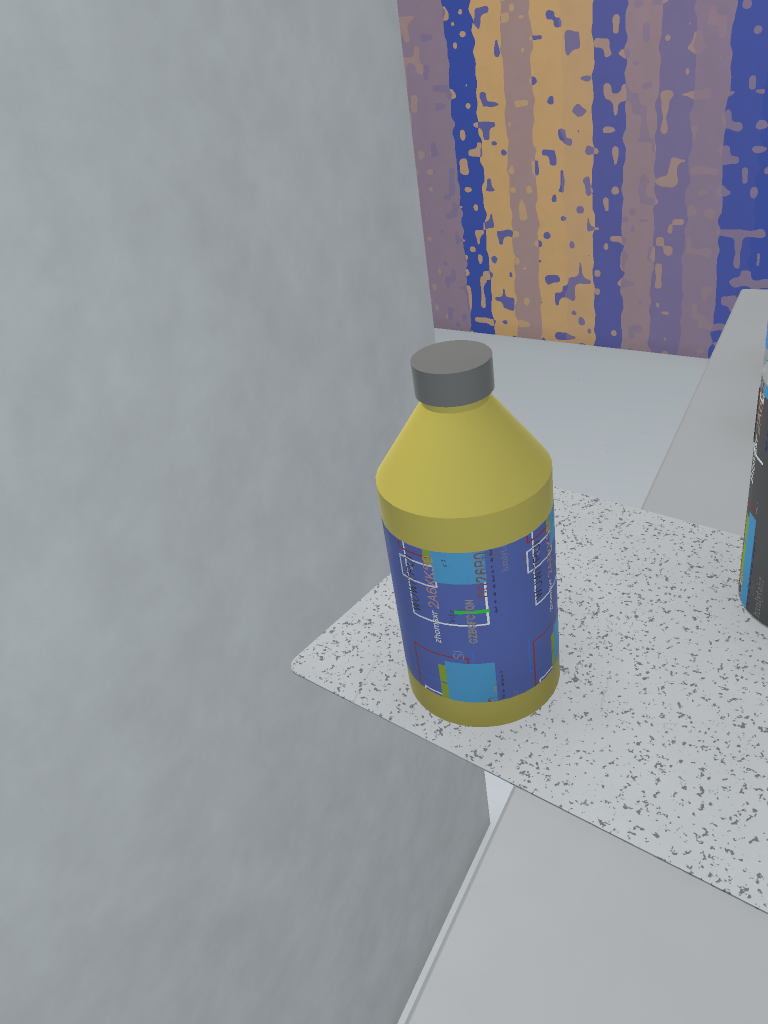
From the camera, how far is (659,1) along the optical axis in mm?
2236

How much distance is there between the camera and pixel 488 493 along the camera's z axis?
1.006 ft

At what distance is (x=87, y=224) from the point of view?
493 millimetres

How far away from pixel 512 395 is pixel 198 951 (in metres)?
2.151

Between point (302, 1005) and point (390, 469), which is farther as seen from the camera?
point (302, 1005)

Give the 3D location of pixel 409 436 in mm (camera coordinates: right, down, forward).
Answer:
(10, -28, 319)

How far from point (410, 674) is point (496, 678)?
0.047m

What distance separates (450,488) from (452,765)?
3.100ft

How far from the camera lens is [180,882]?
2.190 ft

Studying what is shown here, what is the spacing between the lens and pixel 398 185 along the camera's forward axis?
80.3 centimetres

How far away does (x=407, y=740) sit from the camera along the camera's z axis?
102.5 cm

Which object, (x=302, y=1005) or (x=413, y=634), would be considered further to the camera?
(x=302, y=1005)

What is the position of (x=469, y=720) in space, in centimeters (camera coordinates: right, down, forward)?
(3.7, 9.0, 36.5)

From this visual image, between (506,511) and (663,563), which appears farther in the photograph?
(663,563)

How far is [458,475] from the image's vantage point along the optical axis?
307mm

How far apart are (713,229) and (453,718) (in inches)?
96.87

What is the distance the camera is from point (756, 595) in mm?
384
